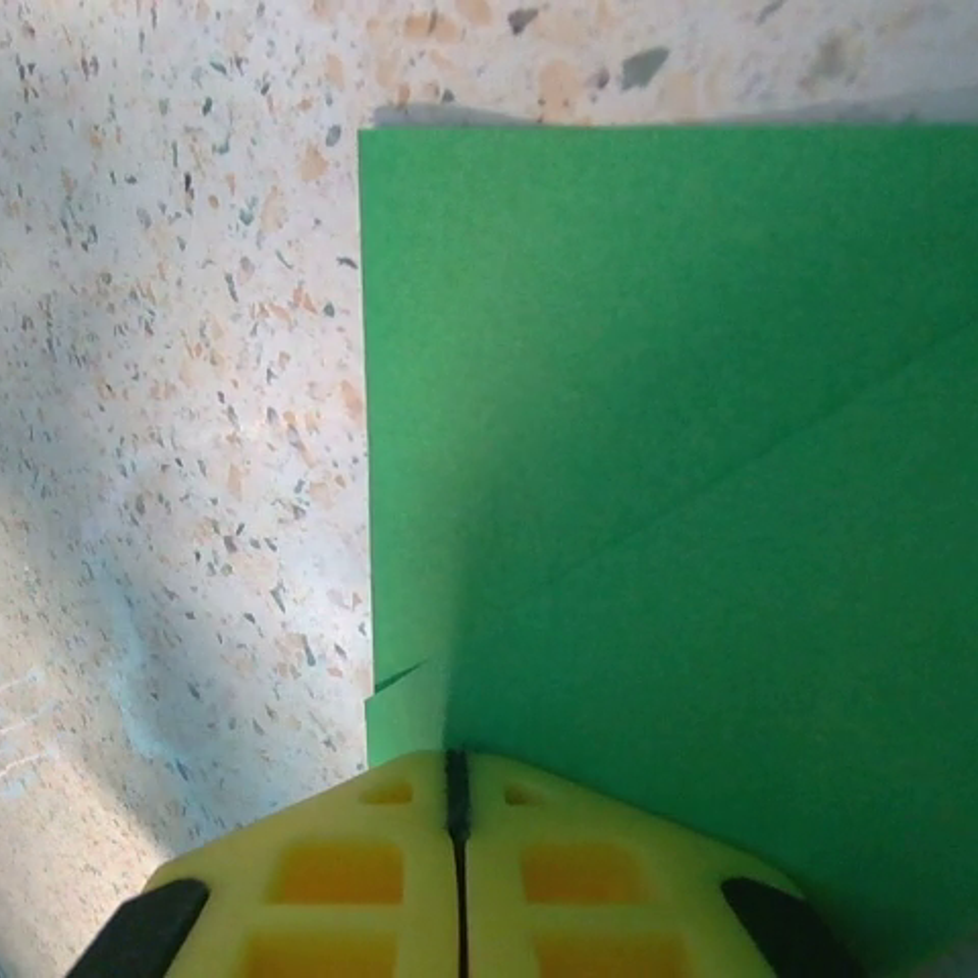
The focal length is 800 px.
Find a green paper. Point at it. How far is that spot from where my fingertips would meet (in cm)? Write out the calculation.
Where the fingertips would meet: at (463, 793), depth: about 9.3 cm
Green paper: at (736, 402), depth: about 5.8 cm
Ahead = object depth - fingertip depth = 5.8 - 9.3 = -3.5 cm
Right of the fingertips: about 1.9 cm
Down from the fingertips: about -4.1 cm
Total distance = sqrt(ahead^2 + right^2 + down^2) = sqrt((-3.5)^2 + 1.9^2 + (-4.1)^2) = 5.7 cm
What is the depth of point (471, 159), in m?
0.07
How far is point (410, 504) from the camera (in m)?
0.09
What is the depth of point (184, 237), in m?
0.10
